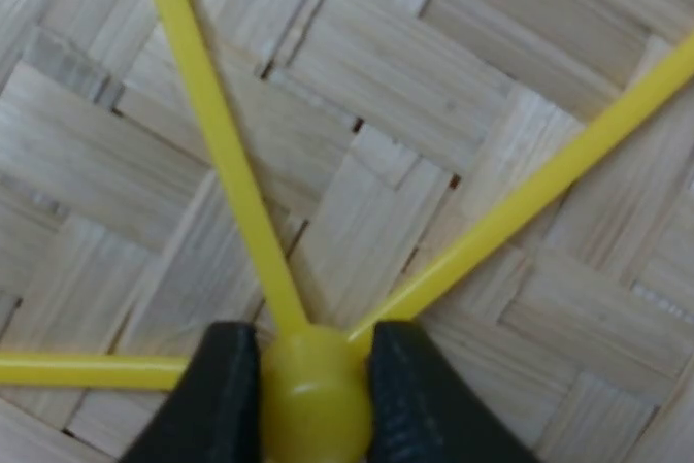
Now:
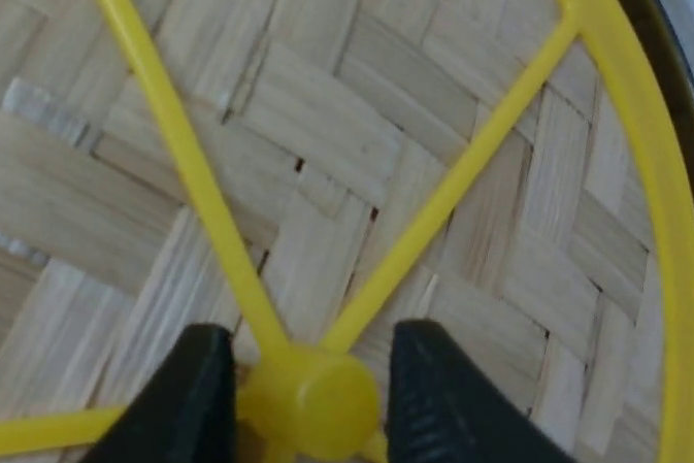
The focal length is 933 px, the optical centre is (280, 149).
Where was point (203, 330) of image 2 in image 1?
on the gripper
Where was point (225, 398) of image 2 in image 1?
on the gripper
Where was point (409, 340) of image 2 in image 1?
on the gripper
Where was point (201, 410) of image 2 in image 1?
on the gripper
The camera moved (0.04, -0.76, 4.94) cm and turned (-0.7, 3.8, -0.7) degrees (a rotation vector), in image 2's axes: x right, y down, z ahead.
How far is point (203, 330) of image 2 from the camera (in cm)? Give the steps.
Same point in image 1: it moves with the camera, so can't triangulate
Depth by eye ≈ 11.0 cm
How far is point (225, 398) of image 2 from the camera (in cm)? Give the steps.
Same point in image 1: it moves with the camera, so can't triangulate
Depth by eye ≈ 10.1 cm
